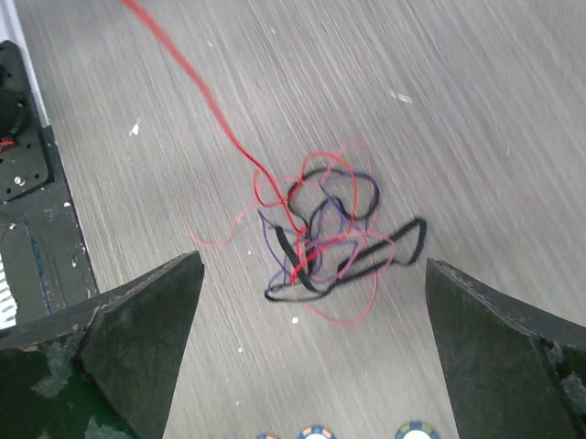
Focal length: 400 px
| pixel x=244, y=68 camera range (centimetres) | 43 |
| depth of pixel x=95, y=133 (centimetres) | 47 |
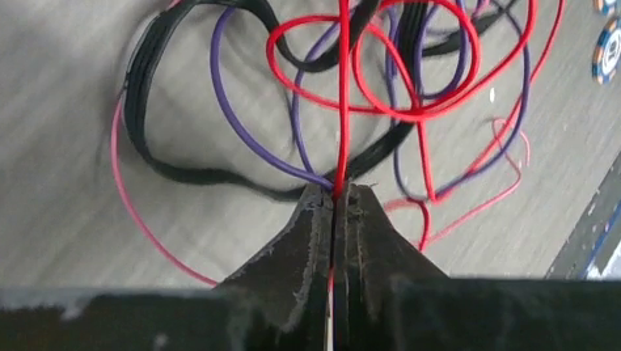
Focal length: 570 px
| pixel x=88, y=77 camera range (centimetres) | 12 |
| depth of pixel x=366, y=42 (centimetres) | 18 |
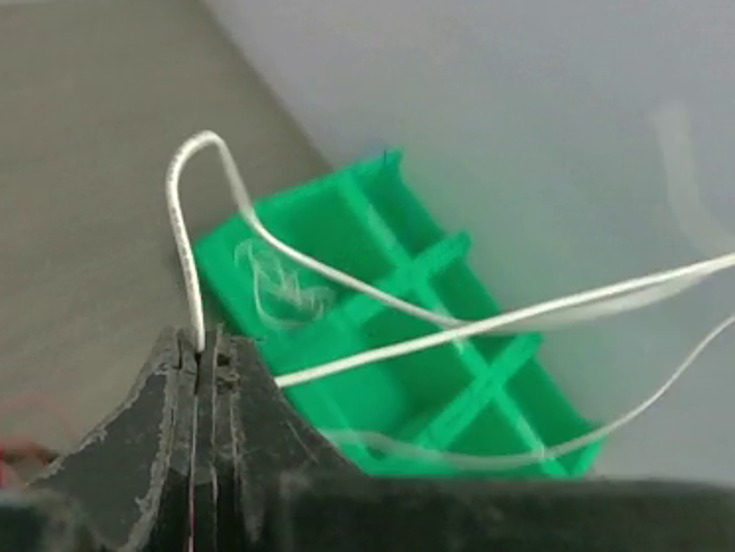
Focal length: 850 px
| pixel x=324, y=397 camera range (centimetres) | 71 |
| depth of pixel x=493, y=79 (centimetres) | 93 |
